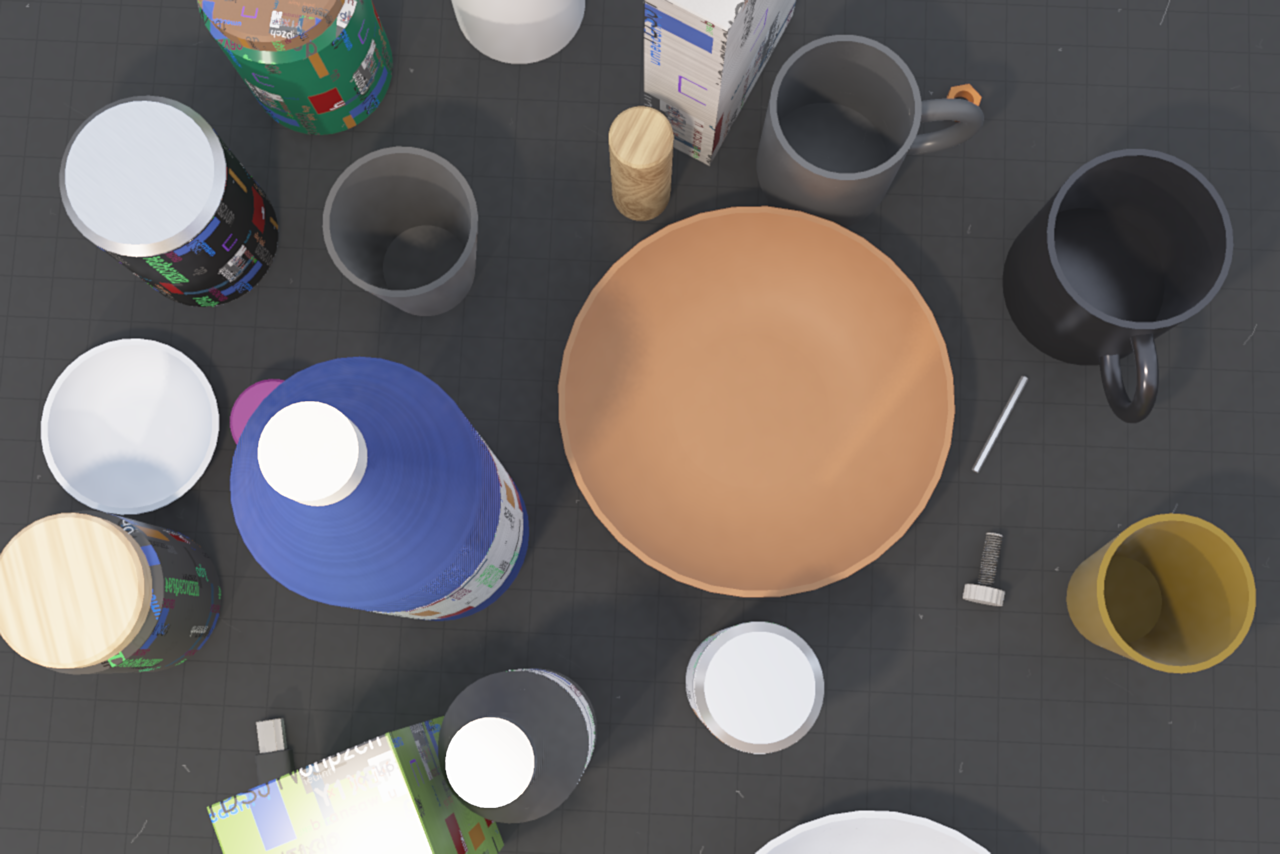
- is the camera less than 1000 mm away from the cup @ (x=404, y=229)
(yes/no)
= Yes
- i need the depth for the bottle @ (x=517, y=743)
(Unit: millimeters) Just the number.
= 535
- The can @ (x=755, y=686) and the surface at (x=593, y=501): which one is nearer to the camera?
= can @ (x=755, y=686)
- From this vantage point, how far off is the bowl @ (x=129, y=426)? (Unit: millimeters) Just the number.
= 781
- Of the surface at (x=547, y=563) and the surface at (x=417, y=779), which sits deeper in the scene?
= surface at (x=547, y=563)
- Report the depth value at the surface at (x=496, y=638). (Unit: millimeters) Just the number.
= 769
